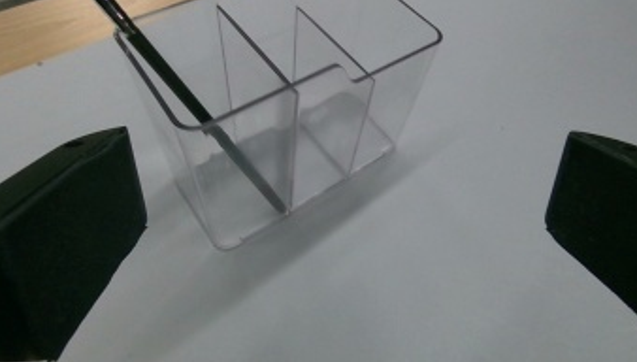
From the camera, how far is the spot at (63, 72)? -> 0.272 m
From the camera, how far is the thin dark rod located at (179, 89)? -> 0.170 m
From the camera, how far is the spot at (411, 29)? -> 0.198 m
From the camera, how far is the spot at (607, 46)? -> 0.335 m
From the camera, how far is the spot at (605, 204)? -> 0.075 m
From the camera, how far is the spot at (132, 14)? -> 0.344 m
